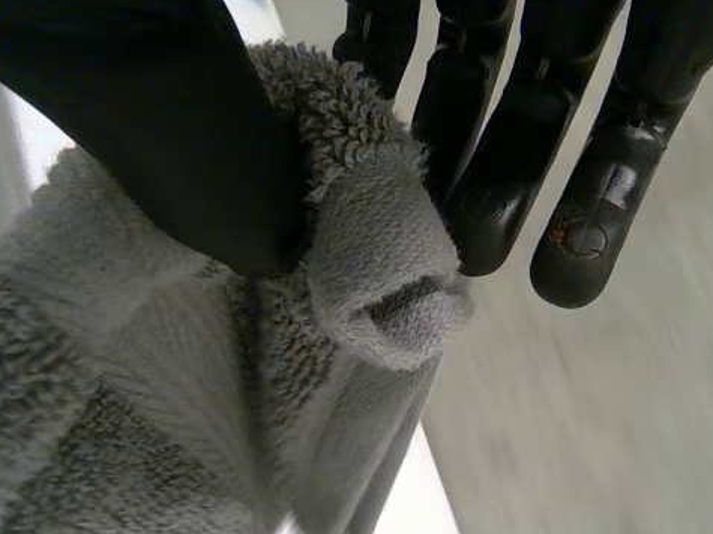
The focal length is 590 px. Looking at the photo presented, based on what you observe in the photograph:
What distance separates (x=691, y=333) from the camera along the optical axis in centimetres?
53.5

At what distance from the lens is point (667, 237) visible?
0.563 meters

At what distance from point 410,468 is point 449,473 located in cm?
8.2

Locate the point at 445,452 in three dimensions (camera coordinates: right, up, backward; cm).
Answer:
(9.5, -19.8, -61.9)

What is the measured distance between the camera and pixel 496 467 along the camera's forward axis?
591 mm

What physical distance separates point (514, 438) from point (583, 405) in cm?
7.7

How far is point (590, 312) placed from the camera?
58.3 centimetres

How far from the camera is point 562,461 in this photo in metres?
0.564

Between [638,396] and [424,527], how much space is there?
238 mm

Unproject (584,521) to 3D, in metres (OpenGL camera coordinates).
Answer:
(0.218, -0.243, -0.543)

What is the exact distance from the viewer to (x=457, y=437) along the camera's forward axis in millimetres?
617

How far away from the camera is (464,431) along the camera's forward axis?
615 mm

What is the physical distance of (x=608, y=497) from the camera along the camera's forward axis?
538 millimetres

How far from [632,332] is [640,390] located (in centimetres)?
5.7

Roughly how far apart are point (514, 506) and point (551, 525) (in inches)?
1.56

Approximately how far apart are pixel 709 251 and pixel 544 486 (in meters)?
0.278

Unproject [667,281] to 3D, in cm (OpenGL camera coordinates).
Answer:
(30.1, -1.4, -55.5)

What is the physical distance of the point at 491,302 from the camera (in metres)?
0.631
